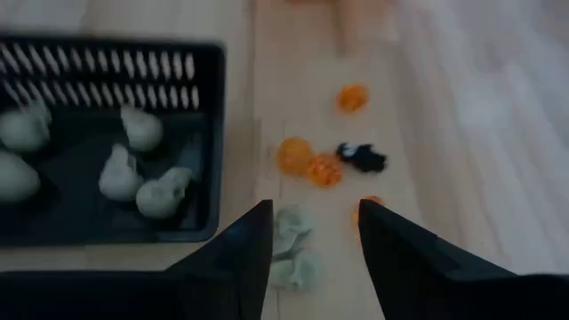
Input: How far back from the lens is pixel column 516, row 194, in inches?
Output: About 8.2 inches from the camera.
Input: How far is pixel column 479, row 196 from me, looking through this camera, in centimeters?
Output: I'd say 20.4 centimeters.
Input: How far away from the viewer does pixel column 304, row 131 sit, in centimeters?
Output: The depth is 20.9 centimeters.
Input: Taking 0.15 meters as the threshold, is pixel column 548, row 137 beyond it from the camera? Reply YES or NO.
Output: YES
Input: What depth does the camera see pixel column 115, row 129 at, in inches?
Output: Depth: 7.4 inches.
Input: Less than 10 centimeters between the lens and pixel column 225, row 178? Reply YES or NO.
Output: NO
